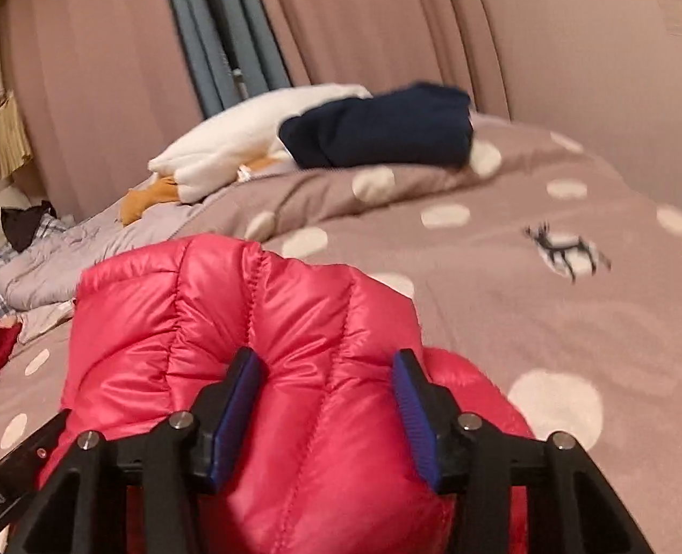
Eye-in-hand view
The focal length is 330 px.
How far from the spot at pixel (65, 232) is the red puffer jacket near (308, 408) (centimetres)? 134.7 cm
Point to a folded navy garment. (383, 131)
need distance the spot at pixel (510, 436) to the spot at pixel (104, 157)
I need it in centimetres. 174.3 cm
